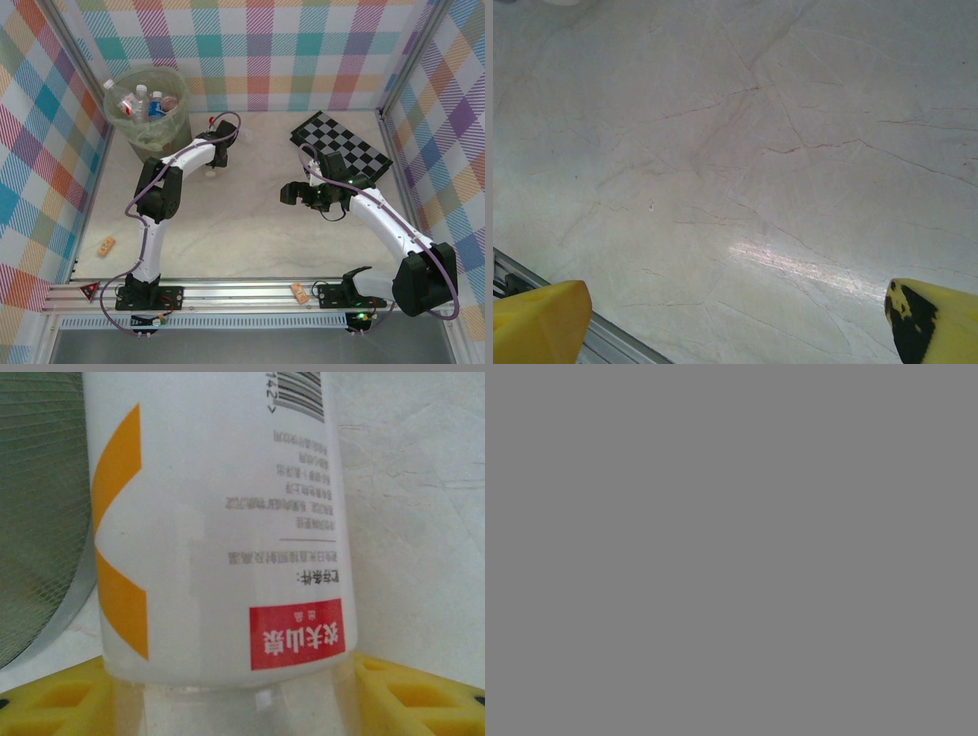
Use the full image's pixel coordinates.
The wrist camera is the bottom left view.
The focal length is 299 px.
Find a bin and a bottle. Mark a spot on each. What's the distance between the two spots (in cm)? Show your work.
Bin: pixel (38, 524), depth ≈ 10.4 cm
Bottle: pixel (220, 524), depth ≈ 6.0 cm
Gap across the image ≈ 6.7 cm
Depth gap = 10.4 − 6.0 = 4.4 cm
Straight-line distance = √(gap across the image² + depth gap²) = √(6.7² + 4.4²) = 8.0 cm
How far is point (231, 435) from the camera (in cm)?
6.2
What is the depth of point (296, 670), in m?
0.060
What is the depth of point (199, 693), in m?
0.057
